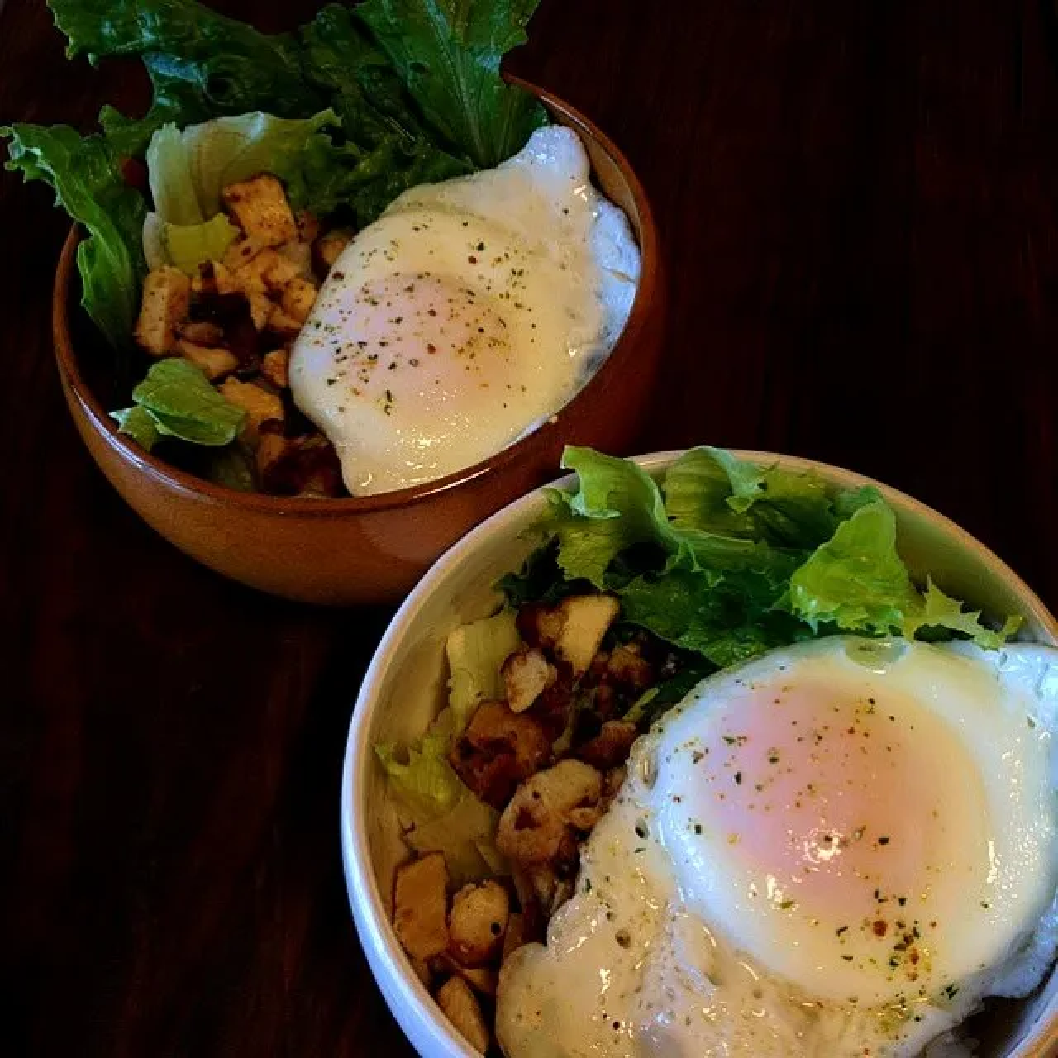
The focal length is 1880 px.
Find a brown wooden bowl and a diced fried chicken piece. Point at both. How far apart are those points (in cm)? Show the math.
Brown wooden bowl: pixel (399, 516), depth: about 41.2 cm
Diced fried chicken piece: pixel (422, 906), depth: about 39.5 cm
Gap across the image: about 8.2 cm
Depth gap = 41.2 - 39.5 = 1.7 cm
Distance = sqrt(gap across the image^2 + depth gap^2) = sqrt(8.2^2 + 1.7^2) = 8.4 cm
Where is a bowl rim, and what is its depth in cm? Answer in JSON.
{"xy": [414, 491], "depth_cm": 41.0}
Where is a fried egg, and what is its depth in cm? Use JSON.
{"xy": [465, 318], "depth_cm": 47.5}
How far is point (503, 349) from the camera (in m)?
0.472
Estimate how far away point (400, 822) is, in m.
0.411
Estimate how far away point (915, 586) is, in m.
0.406
